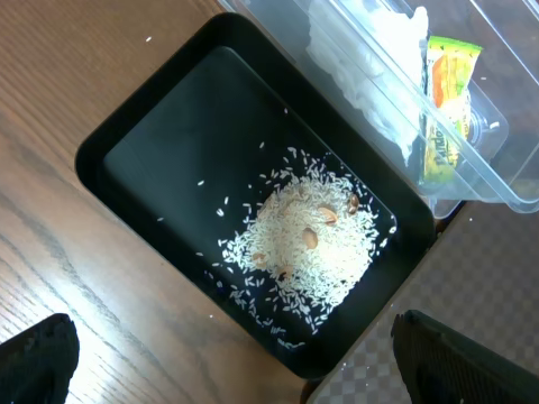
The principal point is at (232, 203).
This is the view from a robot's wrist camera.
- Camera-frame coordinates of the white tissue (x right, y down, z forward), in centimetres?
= (12.1, -9.4, 30.6)
